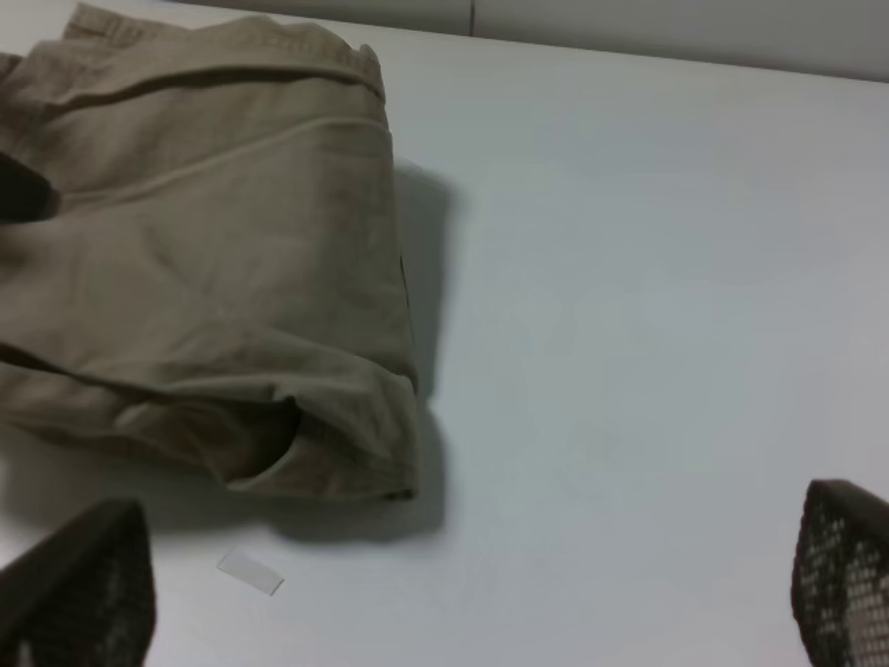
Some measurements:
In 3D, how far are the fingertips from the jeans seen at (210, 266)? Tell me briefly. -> The distance from the fingertips to the jeans seen at (210, 266) is 29.5 cm.
